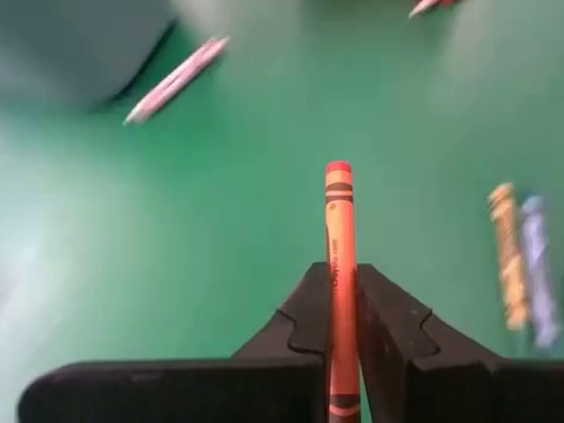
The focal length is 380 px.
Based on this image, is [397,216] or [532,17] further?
[532,17]

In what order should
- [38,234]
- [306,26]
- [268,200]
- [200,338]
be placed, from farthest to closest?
[306,26] > [38,234] > [268,200] > [200,338]

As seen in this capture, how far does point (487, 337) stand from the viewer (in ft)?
0.610

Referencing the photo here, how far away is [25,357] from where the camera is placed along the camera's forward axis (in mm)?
247

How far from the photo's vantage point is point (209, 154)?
0.288 metres

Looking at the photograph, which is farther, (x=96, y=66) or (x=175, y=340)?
(x=96, y=66)

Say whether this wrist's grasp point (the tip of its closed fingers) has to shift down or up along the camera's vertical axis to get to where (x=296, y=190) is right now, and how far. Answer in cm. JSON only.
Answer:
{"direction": "up", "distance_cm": 3.4}

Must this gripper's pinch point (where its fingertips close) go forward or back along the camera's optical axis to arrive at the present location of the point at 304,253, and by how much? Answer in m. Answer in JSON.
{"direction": "forward", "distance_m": 0.124}

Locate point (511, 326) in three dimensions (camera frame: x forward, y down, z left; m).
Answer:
(0.184, 0.058, -0.117)

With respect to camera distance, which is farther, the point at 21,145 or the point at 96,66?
the point at 21,145

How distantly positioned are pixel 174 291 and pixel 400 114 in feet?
0.631

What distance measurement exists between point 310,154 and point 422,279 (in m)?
0.113

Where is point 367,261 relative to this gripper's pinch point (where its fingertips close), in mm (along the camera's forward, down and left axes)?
(112, 9, -32)

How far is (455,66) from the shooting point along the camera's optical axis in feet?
0.887

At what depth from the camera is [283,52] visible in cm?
32.0

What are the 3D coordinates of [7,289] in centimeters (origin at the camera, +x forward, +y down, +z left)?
(27.5, 5.4, 19.0)

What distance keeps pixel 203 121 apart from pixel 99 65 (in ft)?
0.302

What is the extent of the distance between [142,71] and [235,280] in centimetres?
22.7

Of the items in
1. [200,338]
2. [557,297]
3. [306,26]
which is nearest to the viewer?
[557,297]

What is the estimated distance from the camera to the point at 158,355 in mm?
226

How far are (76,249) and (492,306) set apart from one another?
0.270 meters

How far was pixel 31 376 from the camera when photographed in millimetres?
240

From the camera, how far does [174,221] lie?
0.268 meters

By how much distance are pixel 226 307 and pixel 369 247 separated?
0.093 m

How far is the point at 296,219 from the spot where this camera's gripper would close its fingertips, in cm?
13.7

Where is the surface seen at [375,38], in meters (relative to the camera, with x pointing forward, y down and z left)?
(0.303, -0.140, -0.076)

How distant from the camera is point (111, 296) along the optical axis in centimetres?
25.2
